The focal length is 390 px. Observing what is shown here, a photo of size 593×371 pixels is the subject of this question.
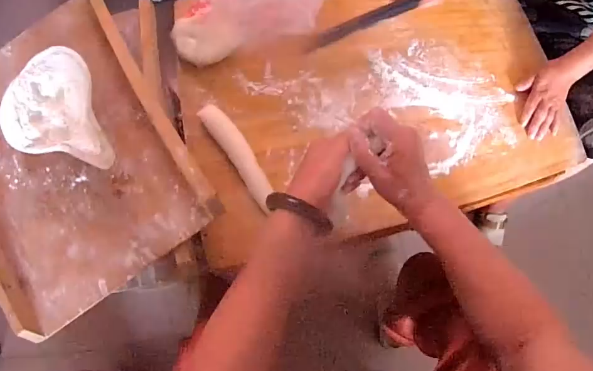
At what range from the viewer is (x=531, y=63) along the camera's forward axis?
62.8 cm

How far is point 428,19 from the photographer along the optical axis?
0.611m

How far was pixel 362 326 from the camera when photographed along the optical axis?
0.933 metres

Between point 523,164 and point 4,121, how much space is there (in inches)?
29.98

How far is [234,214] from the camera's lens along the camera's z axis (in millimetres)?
510

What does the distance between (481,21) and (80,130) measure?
0.696 metres

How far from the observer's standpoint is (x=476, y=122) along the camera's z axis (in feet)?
1.910

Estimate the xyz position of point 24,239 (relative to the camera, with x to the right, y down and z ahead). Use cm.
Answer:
(-33.8, 7.8, 39.3)

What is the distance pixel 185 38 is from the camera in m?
0.536

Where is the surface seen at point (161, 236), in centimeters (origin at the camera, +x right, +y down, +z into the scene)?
(-15.2, 5.9, 41.5)

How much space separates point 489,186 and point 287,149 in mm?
329

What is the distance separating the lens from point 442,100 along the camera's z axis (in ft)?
1.912

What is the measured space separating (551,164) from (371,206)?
36.1 cm

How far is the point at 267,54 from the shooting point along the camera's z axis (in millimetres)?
563

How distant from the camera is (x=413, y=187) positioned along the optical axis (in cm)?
39.1

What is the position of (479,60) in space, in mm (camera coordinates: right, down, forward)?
(327, -220, 616)
